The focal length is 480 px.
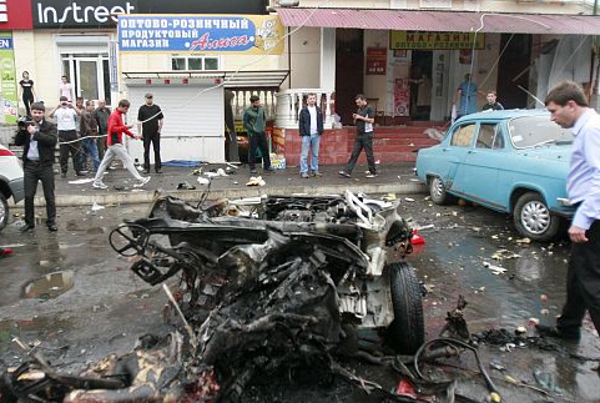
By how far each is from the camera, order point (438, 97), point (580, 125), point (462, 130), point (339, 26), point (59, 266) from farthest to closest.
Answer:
point (438, 97) > point (339, 26) > point (462, 130) > point (59, 266) > point (580, 125)

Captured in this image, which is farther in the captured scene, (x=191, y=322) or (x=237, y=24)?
(x=237, y=24)

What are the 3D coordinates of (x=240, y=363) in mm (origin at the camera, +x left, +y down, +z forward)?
(384, 1003, 3015)

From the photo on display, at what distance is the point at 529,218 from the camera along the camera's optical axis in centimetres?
664

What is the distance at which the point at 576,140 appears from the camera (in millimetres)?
3714

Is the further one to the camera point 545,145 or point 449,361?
point 545,145

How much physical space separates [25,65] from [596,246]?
15228mm

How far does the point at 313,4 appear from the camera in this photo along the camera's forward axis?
13.7 meters

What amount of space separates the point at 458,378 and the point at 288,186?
705cm

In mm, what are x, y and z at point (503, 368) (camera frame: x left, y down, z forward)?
(-1432, 1191, 3700)

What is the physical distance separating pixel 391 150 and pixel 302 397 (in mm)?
11167

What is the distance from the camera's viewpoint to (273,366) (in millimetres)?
3012

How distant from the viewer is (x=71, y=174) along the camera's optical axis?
11664 mm

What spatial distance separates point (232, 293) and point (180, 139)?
10394 millimetres

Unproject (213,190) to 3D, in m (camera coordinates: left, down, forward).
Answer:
(1.82, -0.24, 9.88)

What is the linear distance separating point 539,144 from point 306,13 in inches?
310

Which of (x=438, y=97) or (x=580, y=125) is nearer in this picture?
(x=580, y=125)

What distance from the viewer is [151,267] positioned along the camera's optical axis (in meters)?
3.44

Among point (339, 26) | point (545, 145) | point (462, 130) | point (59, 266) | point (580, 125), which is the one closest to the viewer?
point (580, 125)

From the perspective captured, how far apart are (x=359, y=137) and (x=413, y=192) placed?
1743 millimetres

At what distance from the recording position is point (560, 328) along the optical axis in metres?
4.16

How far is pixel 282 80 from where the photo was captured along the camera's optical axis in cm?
1316

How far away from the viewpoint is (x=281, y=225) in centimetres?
306
